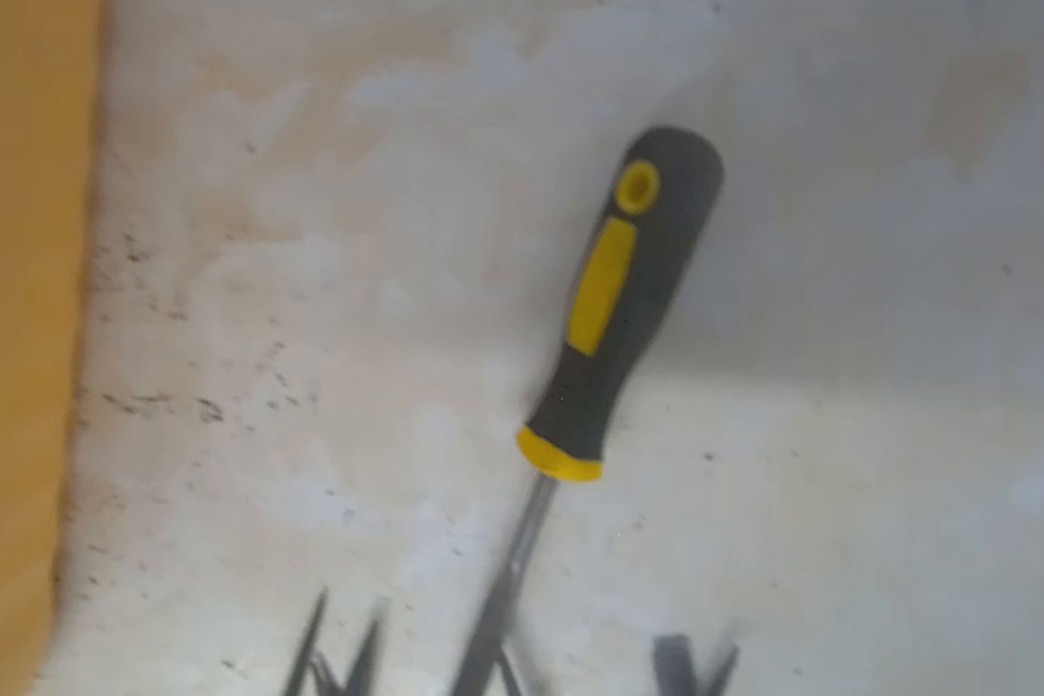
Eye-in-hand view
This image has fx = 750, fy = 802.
the black-and-yellow handle near (664, 194) camera range (centimeters): 13.5
object width the black-and-yellow handle near (664, 194) (centimeters): 1.7
